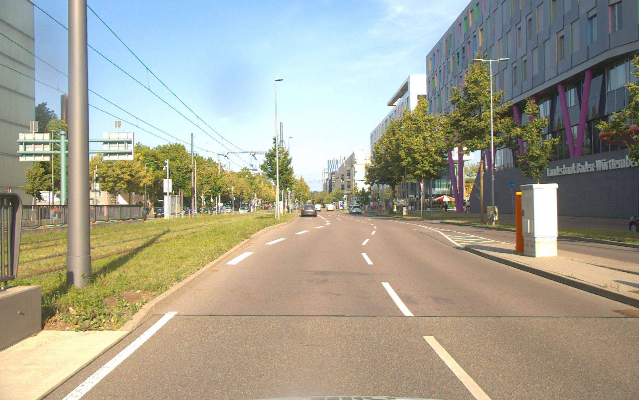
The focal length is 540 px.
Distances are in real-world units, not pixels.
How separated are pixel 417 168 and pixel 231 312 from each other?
51.7 metres

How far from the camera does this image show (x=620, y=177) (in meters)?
40.0

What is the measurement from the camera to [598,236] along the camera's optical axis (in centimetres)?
2102

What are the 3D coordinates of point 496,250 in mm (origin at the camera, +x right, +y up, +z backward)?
(4951, -1478, -15529)

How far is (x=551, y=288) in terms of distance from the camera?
9.56 m

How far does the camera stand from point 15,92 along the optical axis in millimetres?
63794

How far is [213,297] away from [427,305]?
3.29 meters

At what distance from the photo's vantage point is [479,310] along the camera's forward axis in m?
7.65

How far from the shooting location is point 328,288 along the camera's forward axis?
31.0ft

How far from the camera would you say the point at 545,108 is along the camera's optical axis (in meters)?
55.1

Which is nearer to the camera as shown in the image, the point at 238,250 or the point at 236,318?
the point at 236,318

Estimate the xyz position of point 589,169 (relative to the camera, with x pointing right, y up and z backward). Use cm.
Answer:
(2169, 210, -4408)

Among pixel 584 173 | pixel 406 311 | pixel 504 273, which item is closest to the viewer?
pixel 406 311

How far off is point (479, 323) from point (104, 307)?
191 inches

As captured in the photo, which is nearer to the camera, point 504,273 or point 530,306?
point 530,306

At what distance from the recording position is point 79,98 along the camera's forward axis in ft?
27.9

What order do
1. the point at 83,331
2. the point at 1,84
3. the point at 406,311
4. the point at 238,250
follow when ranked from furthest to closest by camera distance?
the point at 1,84
the point at 238,250
the point at 406,311
the point at 83,331

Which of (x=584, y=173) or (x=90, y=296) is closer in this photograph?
(x=90, y=296)

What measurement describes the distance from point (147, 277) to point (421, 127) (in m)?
50.4

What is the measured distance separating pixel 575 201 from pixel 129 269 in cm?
4394

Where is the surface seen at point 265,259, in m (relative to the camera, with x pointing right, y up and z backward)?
(-1.56, -1.57, -14.20)

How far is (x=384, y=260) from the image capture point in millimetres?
13830

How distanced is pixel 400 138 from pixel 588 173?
19160 millimetres
